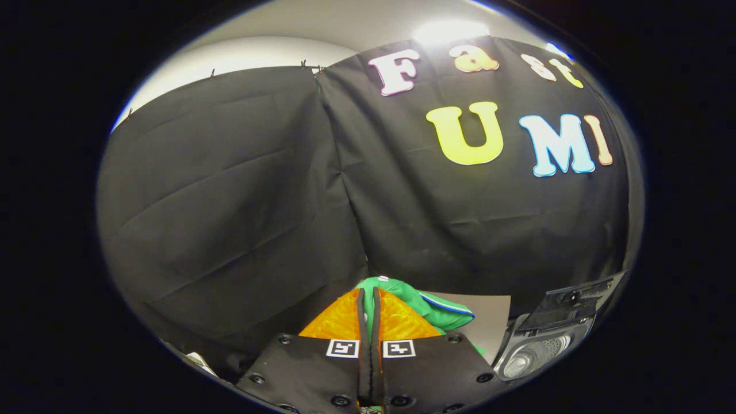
The pale flat tabletop at 491,328 has a depth from the camera of 0.225m.
The camera is separated from the spot at pixel 411,179 by 0.837m.
Between the spot at pixel 353,279 and the spot at pixel 239,306, the object deeper in the scene is the spot at pixel 353,279.
The 3D distance between the booth wall at 241,201 and the spot at pixel 239,306 comes to 0.485m.
distance from the pale flat tabletop at 491,328 to the spot at pixel 257,184 is roughly 0.841m
Measured from the camera, the booth wall at 241,201 is 0.570m away.
In terms of distance to the camera, between the spot at pixel 366,112 and the spot at pixel 257,184 the larger belongs to the spot at pixel 366,112.
